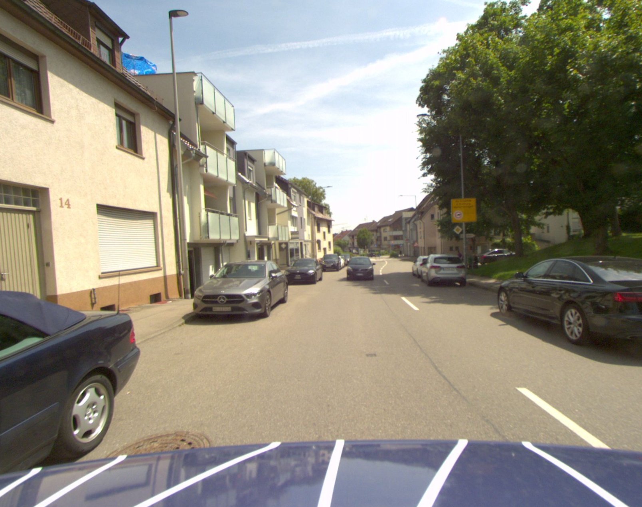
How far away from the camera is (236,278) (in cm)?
1002

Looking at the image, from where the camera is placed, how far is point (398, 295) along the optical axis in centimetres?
1503

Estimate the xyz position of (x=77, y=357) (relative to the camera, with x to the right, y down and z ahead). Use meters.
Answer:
(-1.94, 0.83, 3.01)

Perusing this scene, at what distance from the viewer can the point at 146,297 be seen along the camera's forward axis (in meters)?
11.7

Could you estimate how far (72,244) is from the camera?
8.90 meters

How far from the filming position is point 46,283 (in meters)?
8.27

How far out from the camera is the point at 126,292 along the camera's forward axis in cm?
1077

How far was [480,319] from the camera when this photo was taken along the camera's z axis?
9232 millimetres

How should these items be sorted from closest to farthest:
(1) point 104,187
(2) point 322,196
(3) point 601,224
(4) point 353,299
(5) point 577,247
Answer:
(1) point 104,187
(4) point 353,299
(3) point 601,224
(5) point 577,247
(2) point 322,196

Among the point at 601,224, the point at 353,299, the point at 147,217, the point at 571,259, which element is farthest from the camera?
the point at 571,259

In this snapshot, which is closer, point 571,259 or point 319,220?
point 571,259

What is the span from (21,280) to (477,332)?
9591mm

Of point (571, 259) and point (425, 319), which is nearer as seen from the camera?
point (425, 319)

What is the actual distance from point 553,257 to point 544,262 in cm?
251

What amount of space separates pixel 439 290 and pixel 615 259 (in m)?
8.05

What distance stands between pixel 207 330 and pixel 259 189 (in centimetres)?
1622

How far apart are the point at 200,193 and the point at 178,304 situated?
4.99 meters

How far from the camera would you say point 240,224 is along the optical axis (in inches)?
851

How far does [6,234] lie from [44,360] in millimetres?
6440

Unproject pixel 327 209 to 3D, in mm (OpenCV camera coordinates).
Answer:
(1515, -8078, 67803)

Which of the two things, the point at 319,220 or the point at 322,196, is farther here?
the point at 322,196

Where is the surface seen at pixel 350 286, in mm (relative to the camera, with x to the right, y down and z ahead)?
(1706, 1816, 19878)

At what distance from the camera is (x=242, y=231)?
852 inches
